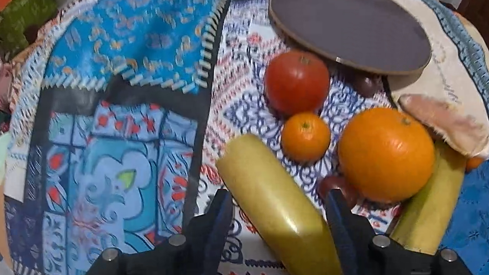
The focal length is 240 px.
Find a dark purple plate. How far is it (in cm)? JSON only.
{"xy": [349, 27], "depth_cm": 24.5}
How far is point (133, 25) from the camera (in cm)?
20.0
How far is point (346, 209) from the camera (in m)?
0.10
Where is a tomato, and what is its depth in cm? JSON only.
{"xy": [296, 81], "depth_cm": 15.7}
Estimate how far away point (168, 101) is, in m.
0.17
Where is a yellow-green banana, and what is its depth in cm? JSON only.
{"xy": [279, 214], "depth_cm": 11.7}
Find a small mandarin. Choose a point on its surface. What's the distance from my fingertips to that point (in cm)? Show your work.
Where the fingertips would meet: pixel (279, 196), depth ≈ 13.1 cm
Small mandarin: pixel (305, 137), depth ≈ 15.3 cm
Forward = object depth - fingertip depth = 15.3 - 13.1 = 2.2 cm
Right of the fingertips ≈ 1.7 cm
Down from the fingertips ≈ -3.3 cm
Total distance = √(forward² + right² + down²) = √(2.2² + 1.7² + (-3.3)²) = 4.3 cm
